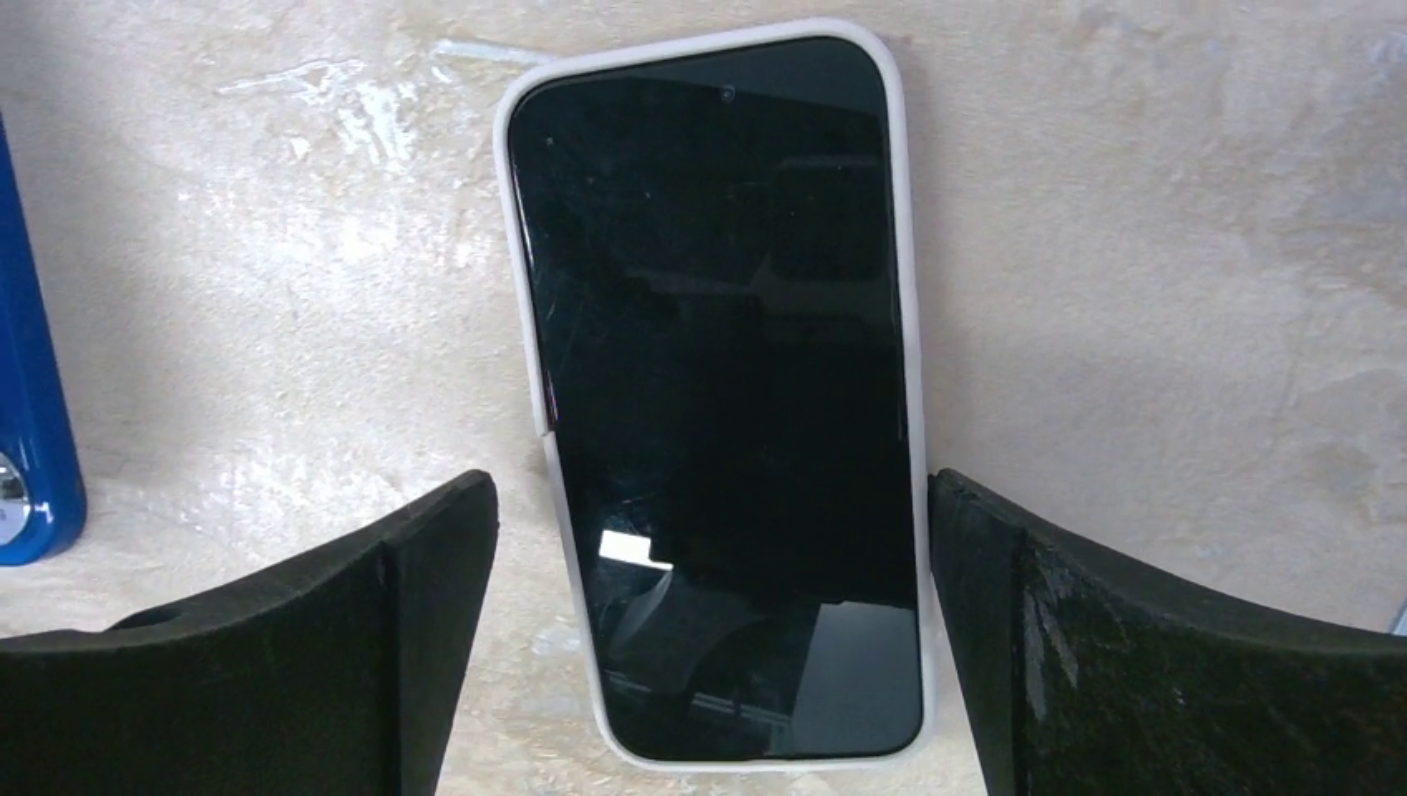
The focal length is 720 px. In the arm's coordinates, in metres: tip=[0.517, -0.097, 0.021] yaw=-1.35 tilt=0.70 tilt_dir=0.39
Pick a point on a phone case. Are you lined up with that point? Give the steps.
Phone case: pixel (769, 33)
Where the gripper would land if lowered straight down: (709, 483)
Offset right in the image ≈ 0.011 m
Offset up in the image ≈ 0.086 m
Image right, in the arm's axes = (cos(yaw), sin(yaw)) = (cos(-1.35), sin(-1.35)) = (0.219, -0.976)
Image up, in the arm's axes = (-sin(yaw), cos(yaw)) = (0.976, 0.219)
Move = offset right × image right + offset up × image up = 0.011 × (0.219, -0.976) + 0.086 × (0.976, 0.219) = (0.086, 0.008) m
Target = tip + move = (0.517, -0.097) + (0.086, 0.008) = (0.603, -0.089) m
Length of the move = √(0.086² + 0.008²) = 0.086 m
Lined up (within 0.02 m)? 0.086 ≥ 0.02, so no
